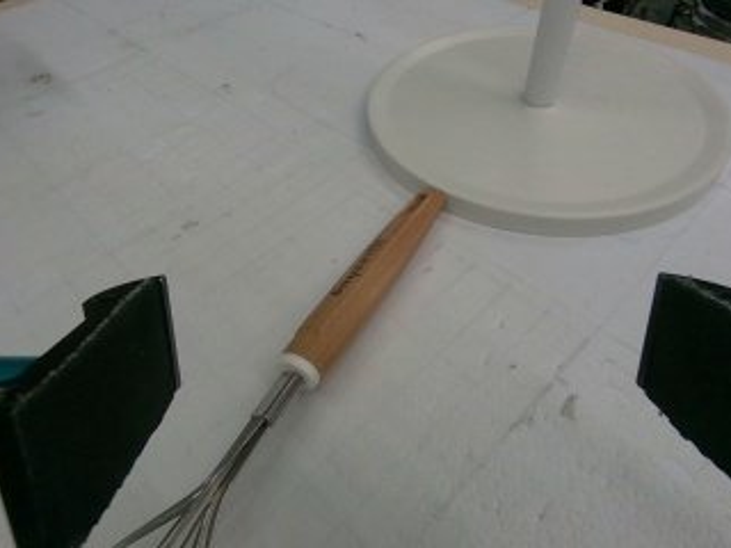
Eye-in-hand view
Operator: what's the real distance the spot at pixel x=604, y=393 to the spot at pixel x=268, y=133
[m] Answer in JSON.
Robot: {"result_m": 0.237}
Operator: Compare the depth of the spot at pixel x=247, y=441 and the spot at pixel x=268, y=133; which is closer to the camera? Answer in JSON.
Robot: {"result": "spot at pixel x=247, y=441"}
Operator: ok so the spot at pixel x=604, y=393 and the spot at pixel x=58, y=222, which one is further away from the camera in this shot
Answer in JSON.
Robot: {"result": "spot at pixel x=58, y=222"}
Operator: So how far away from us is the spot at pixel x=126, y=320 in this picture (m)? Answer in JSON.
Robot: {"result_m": 0.077}
